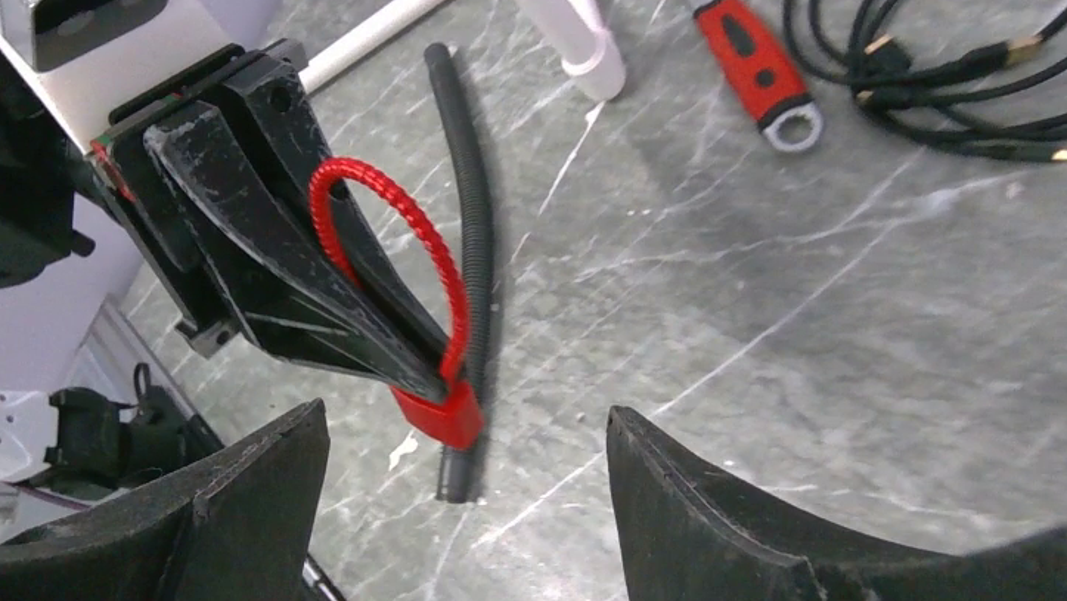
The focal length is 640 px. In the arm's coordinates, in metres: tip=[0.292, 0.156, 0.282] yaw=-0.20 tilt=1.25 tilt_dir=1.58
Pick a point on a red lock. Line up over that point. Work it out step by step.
Red lock: pixel (449, 423)
Spot straight below the gripper: (739, 494)
Offset right in the image ≈ -0.064 m
Offset up in the image ≈ 0.018 m
Image right, in the arm's axes = (cos(yaw), sin(yaw)) = (cos(-0.20), sin(-0.20)) = (0.980, -0.199)
Image up, in the arm's axes = (-sin(yaw), cos(yaw)) = (0.199, 0.980)
Move = offset right * image right + offset up * image up = -0.064 * (0.980, -0.199) + 0.018 * (0.199, 0.980) = (-0.059, 0.030) m
Target = tip + move = (0.292, 0.156) + (-0.059, 0.030) = (0.233, 0.186) m
Length of the move = sqrt((-0.059)^2 + 0.030^2) = 0.066 m
Lined up before the move (within 0.02 m)? 0.066 >= 0.02, so no
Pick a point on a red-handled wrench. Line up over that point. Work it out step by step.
Red-handled wrench: pixel (757, 68)
Spot straight below the gripper: (739, 494)
Offset right in the image ≈ 0.047 m
Offset up in the image ≈ 0.260 m
Image right, in the arm's axes = (cos(yaw), sin(yaw)) = (cos(-0.20), sin(-0.20)) = (0.980, -0.199)
Image up, in the arm's axes = (-sin(yaw), cos(yaw)) = (0.199, 0.980)
Move = offset right * image right + offset up * image up = 0.047 * (0.980, -0.199) + 0.260 * (0.199, 0.980) = (0.098, 0.245) m
Target = tip + move = (0.292, 0.156) + (0.098, 0.245) = (0.390, 0.401) m
Length of the move = sqrt(0.098^2 + 0.245^2) = 0.264 m
Lined up before the move (within 0.02 m)? 0.264 >= 0.02, so no
